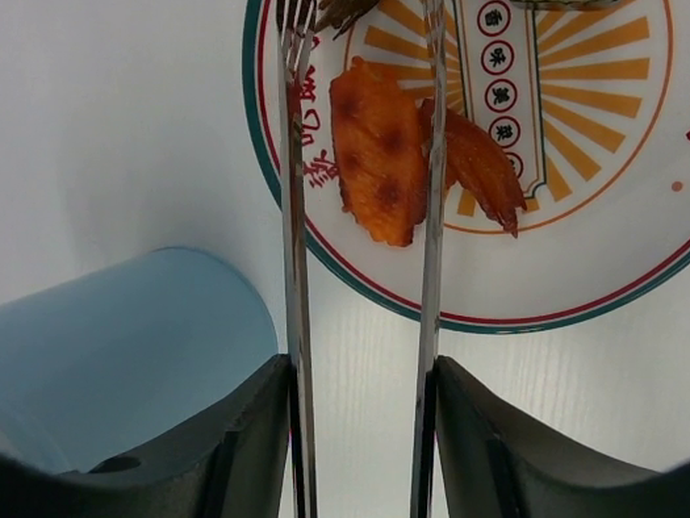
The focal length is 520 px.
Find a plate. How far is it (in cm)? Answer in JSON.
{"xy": [635, 111], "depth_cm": 19.0}
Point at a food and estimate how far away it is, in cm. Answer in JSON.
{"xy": [379, 140], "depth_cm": 20.8}
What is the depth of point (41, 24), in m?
0.262
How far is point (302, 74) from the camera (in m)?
0.216
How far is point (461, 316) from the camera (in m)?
0.226
